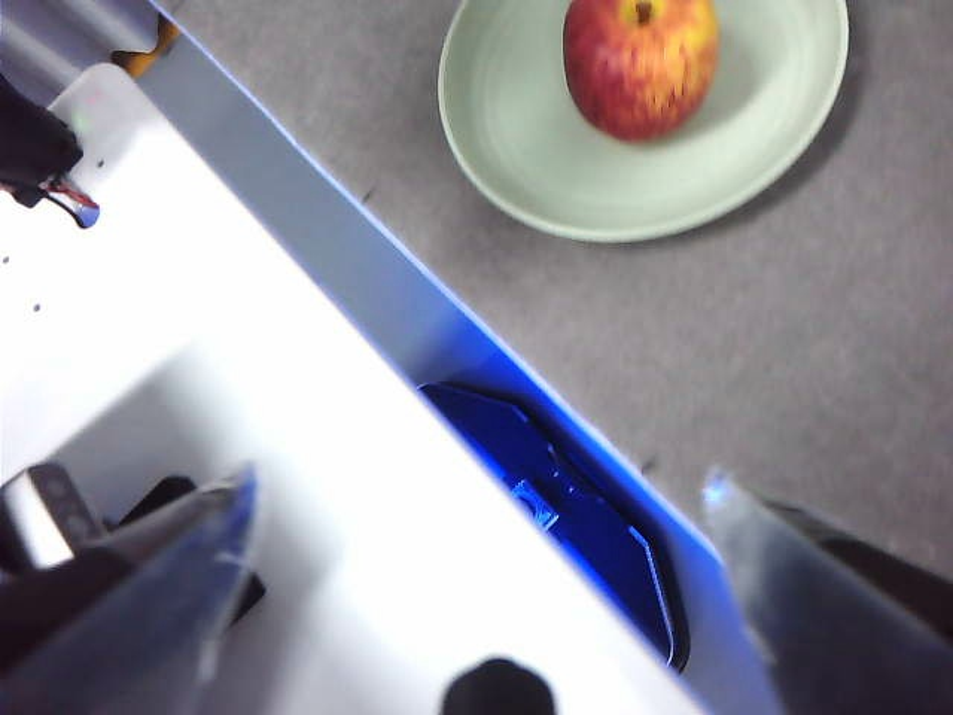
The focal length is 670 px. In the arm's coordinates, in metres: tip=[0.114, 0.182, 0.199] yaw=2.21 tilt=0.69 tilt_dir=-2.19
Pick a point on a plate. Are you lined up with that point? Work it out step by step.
Plate: at (536, 136)
Spot straight below the gripper: (636, 543)
Error right in the image: about -0.019 m
Error up in the image: about 0.205 m
Image right, in the arm's axes = (cos(yaw), sin(yaw)) = (cos(2.21), sin(2.21)) = (-0.597, 0.803)
Image up, in the arm's axes = (-sin(yaw), cos(yaw)) = (-0.803, -0.597)
Move = error right * image right + error up * image up = -0.019 * (-0.597, 0.803) + 0.205 * (-0.803, -0.597) = (-0.153, -0.138) m
New position = tip + move = (0.114, 0.182) + (-0.153, -0.138) = (-0.039, 0.044) m
Distance to move = sqrt((-0.153)^2 + (-0.138)^2) = 0.206 m
Lined up (within 0.02 m)? 0.206 >= 0.02, so no
